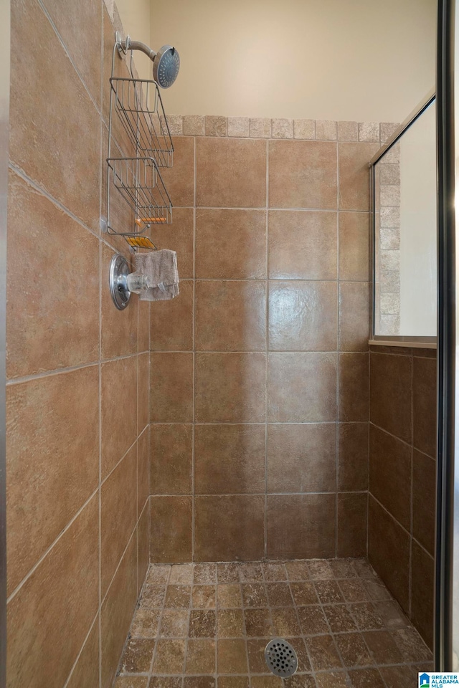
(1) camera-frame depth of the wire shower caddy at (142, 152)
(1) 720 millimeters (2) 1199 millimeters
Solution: (2)
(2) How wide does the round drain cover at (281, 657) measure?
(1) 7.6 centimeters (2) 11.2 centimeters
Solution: (2)
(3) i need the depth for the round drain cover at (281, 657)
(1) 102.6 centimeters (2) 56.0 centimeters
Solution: (1)
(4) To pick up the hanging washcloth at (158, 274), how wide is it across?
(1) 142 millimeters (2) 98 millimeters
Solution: (1)
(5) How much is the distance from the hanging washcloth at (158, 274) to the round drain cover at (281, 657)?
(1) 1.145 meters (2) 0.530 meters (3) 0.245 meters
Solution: (1)
